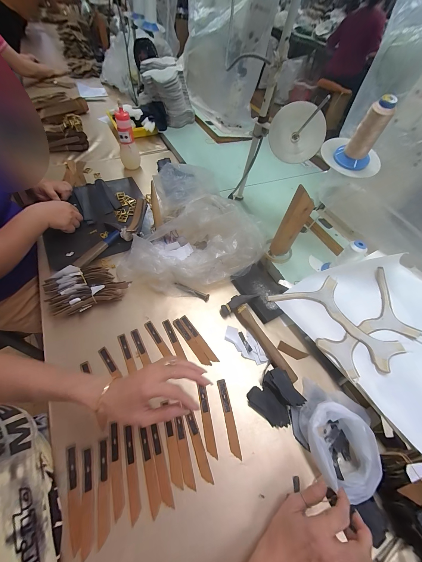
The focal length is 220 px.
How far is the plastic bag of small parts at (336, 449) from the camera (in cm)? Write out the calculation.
Edge pixels: (303, 381), (376, 491)
Real size ≈ 23.1 cm
Size in pixels = √((376 - 303)² + (491 - 381)²) = 132 px
Depth = focal length · real size / size in pixels = 220 · 23.1 / 132 = 38.5 cm
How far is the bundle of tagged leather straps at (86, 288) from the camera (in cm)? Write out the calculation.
Edge pixels: (49, 309), (131, 282)
Real size ≈ 20.2 cm
Size in pixels = √((131 - 49)² + (309 - 282)²) = 86 px
Depth = focal length · real size / size in pixels = 220 · 20.2 / 86 = 51.7 cm
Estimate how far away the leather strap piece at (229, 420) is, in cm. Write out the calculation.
Edge pixels: (221, 379), (237, 458)
Real size ≈ 15.2 cm
Size in pixels = √((237 - 221)² + (458 - 379)²) = 81 px
Depth = focal length · real size / size in pixels = 220 · 15.2 / 81 = 41.3 cm
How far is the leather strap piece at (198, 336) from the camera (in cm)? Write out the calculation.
Edge pixels: (182, 316), (216, 362)
Real size ≈ 12.7 cm
Size in pixels = √((216 - 182)² + (362 - 316)²) = 57 px
Depth = focal length · real size / size in pixels = 220 · 12.7 / 57 = 49.0 cm
